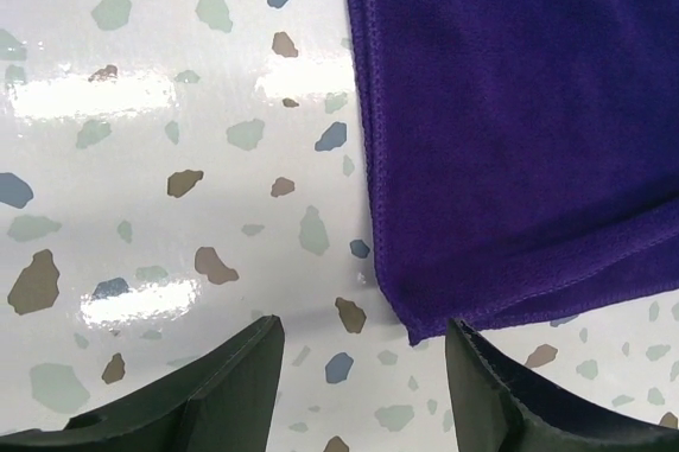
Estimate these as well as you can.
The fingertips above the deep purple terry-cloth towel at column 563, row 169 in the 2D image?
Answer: No
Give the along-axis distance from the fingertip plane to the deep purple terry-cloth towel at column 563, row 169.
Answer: 94 millimeters
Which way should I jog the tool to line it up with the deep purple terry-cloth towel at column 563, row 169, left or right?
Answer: Right
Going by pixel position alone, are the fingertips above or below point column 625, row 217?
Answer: Below
